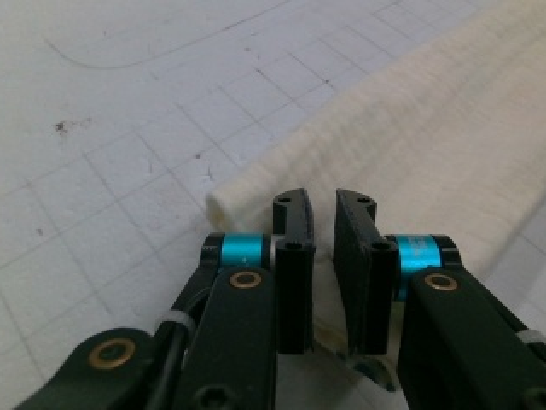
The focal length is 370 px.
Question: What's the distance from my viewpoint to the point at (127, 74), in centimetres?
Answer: Maybe 15.8 centimetres.

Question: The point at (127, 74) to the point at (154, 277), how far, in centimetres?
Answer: roughly 9.4 centimetres

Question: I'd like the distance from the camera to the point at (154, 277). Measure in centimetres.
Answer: That's 11.2 centimetres.

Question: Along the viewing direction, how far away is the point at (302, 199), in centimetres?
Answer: Depth: 9.9 centimetres.

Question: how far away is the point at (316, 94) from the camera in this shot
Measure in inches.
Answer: Somewhere near 6.2 inches.

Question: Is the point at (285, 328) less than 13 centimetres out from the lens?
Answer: Yes.

